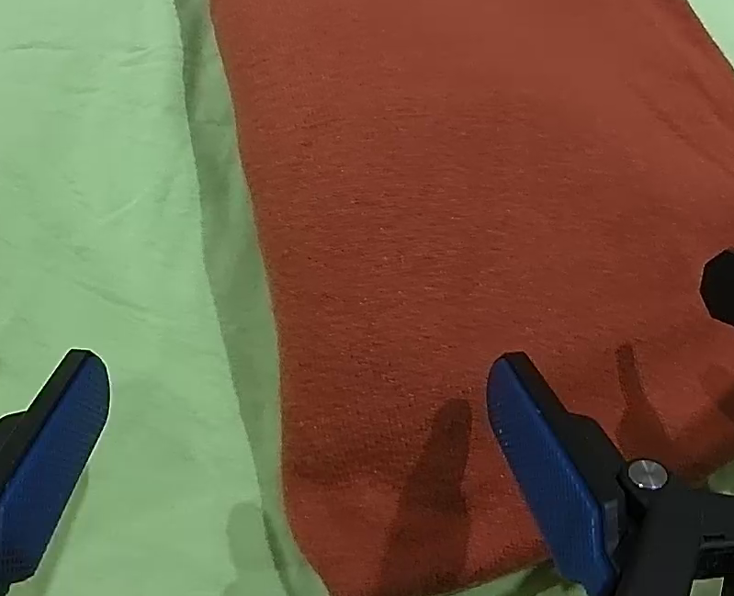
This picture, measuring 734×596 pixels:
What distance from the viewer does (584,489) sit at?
3.16 inches

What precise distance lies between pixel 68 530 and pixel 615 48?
0.856ft

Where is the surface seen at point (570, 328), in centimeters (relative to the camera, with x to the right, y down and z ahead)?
(5.8, 1.0, 15.3)

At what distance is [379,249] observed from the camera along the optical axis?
0.484 feet

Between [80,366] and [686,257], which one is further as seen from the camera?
[686,257]

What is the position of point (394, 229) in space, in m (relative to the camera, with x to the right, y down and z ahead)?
(0.007, -0.018, 0.150)

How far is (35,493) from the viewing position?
7.7 cm

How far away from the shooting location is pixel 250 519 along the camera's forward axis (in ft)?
0.515

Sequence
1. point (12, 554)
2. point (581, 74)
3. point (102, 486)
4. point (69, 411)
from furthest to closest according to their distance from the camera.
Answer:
point (581, 74)
point (102, 486)
point (69, 411)
point (12, 554)

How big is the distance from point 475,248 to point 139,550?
0.431 ft

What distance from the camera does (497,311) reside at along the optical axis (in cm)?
14.9

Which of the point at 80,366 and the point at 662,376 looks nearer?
the point at 80,366

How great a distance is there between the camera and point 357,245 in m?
0.147

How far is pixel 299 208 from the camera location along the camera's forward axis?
0.486 feet

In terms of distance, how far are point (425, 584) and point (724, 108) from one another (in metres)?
0.207

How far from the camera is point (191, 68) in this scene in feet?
0.703

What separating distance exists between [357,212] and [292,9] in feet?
0.272

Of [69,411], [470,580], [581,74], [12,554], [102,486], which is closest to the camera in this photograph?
[12,554]

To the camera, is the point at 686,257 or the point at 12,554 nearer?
the point at 12,554

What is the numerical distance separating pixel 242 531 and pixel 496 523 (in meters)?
0.072

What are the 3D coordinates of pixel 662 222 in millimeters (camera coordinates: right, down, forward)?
(100, -21, 172)

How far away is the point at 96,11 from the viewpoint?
0.724ft

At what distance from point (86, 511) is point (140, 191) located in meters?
0.114
